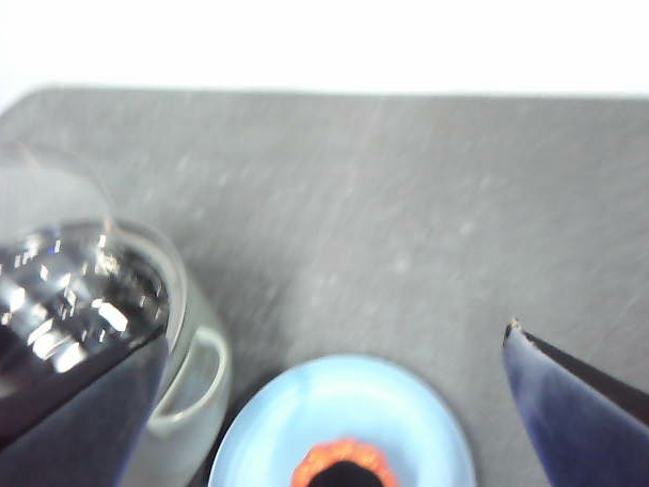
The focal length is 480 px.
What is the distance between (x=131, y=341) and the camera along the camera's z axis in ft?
0.373

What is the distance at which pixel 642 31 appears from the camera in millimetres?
595

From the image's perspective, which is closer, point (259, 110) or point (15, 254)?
point (15, 254)

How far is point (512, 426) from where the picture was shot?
38.9 centimetres

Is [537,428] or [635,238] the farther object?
[635,238]

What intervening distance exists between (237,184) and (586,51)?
497 mm

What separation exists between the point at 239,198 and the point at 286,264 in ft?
0.463

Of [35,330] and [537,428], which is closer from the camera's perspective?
[537,428]

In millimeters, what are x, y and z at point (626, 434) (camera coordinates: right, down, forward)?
(53, 33, 83)

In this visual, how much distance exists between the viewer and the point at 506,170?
59.3 centimetres

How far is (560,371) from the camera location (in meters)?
0.101

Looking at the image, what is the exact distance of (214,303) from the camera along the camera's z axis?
520 mm

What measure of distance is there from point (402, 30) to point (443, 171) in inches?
8.82

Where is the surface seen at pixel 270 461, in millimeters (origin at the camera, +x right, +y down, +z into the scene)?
(-44, 179, 397)

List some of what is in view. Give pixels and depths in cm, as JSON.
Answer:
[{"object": "pumpkin", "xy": [344, 451], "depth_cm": 34.1}, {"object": "plate", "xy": [413, 418], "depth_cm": 39.8}]

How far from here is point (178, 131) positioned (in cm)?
75.7

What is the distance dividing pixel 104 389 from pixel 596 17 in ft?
2.317

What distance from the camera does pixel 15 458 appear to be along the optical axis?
2.94 inches
